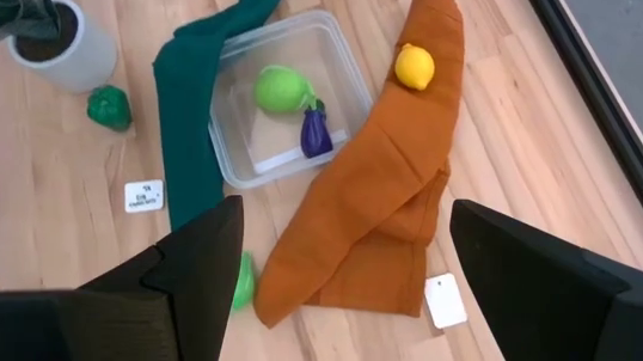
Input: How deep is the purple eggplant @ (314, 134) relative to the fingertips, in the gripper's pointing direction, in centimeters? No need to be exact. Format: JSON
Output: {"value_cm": 32}
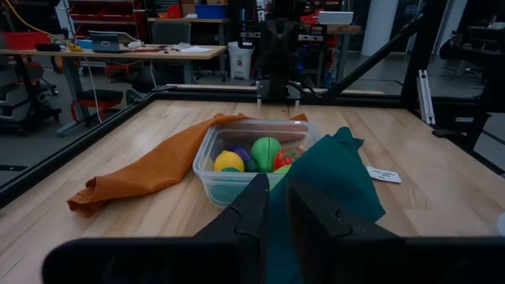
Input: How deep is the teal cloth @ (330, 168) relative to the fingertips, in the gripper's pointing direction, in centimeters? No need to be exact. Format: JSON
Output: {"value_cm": 16}
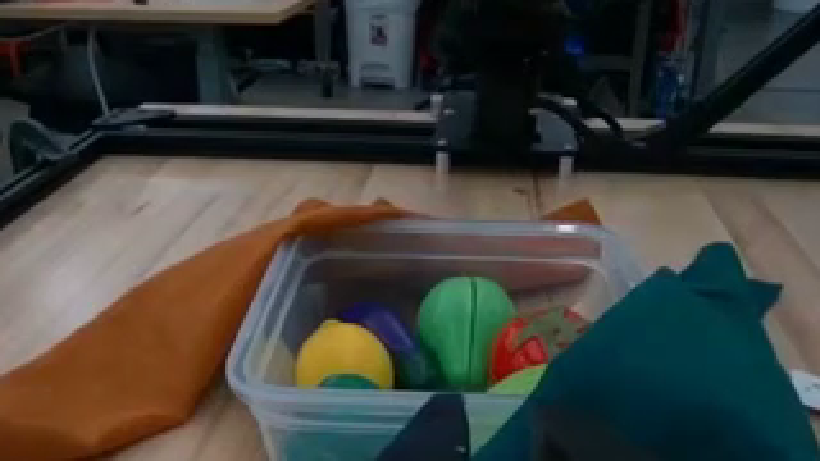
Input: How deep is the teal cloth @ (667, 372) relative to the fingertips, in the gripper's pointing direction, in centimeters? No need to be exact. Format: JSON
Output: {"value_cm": 16}
